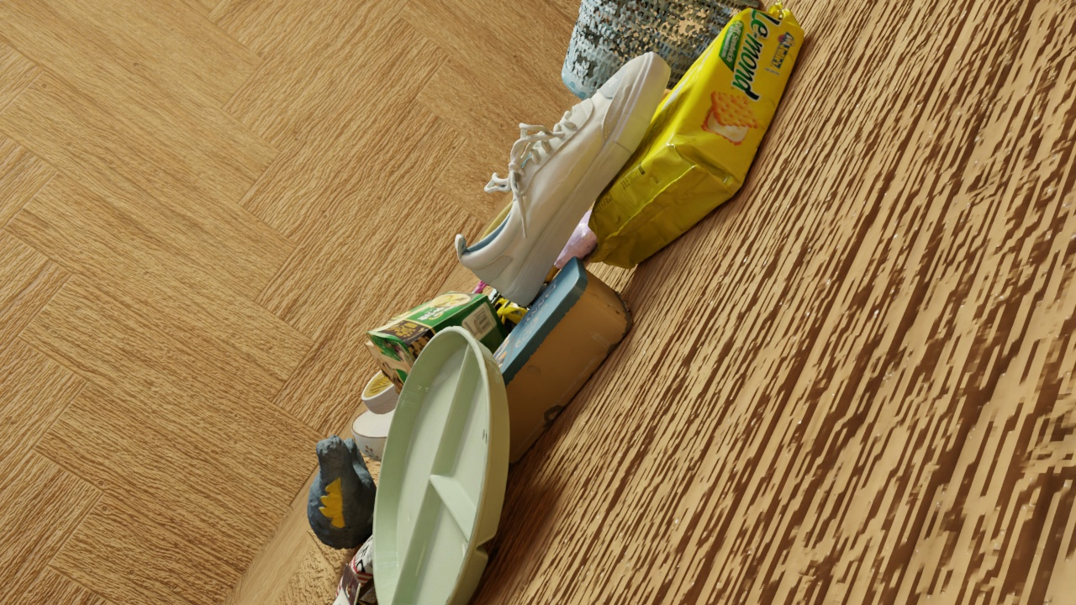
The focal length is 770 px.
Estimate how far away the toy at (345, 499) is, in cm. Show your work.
Opposite edges: (349, 438), (337, 549)
Real size parallel to the image plane ≈ 14.3 cm
Size in the image = √((349 - 337)² + (549 - 438)²) = 112 px
Distance from the camera = focal length × real size / size in the image = 770 × 14.3 / 112 = 98.3 cm
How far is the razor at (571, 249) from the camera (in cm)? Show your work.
Opposite edges: (489, 226), (588, 226)
Real size parallel to the image plane ≈ 12.4 cm
Size in the image = 588 - 489 = 99 px
Distance from the camera = focal length × real size / size in the image = 770 × 12.4 / 99 = 96.4 cm
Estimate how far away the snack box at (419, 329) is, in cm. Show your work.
Opposite edges: (375, 359), (496, 311)
Real size parallel to the image plane ≈ 12.6 cm
Size in the image = √((496 - 375)² + (359 - 311)²) = 130 px
Distance from the camera = focal length × real size / size in the image = 770 × 12.6 / 130 = 74.6 cm
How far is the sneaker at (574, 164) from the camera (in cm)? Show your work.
Opposite edges: (649, 52), (489, 286)
Real size parallel to the image plane ≈ 24.2 cm
Size in the image = √((649 - 489)² + (286 - 52)²) = 283 px
Distance from the camera = focal length × real size / size in the image = 770 × 24.2 / 283 = 65.8 cm
